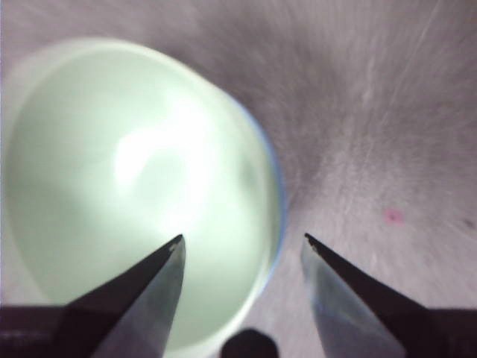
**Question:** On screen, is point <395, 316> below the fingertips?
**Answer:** Yes.

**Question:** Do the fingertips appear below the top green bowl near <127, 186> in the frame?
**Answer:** Yes.

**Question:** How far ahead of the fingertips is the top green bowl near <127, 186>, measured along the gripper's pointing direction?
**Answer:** It's 0.084 m.

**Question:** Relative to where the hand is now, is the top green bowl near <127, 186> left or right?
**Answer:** Left, no doubt.

